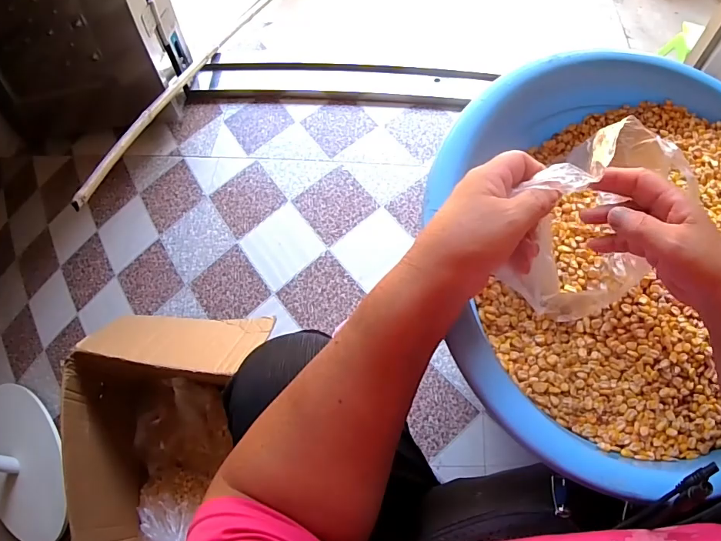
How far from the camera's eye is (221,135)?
3.444ft

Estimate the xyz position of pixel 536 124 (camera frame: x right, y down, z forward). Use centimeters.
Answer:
(17.8, -15.2, 44.7)

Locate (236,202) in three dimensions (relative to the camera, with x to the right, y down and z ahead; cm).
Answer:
(-27.0, -13.5, 98.4)

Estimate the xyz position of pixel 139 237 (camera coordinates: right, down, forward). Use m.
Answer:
(-0.498, -0.056, 0.964)

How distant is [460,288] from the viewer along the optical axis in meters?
0.294

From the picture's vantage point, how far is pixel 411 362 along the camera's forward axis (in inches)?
12.03

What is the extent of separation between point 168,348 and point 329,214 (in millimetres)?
459

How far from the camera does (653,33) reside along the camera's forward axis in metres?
1.324

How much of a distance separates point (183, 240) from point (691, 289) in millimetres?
916

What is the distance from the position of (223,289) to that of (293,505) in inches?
26.40

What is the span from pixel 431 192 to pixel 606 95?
248mm

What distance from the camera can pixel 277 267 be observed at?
920mm

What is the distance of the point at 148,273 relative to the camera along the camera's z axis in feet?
3.059

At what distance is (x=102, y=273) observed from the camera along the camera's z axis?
37.11 inches

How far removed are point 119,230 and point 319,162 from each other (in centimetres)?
49.3

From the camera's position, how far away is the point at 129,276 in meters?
0.935

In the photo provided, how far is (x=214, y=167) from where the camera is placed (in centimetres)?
101.8
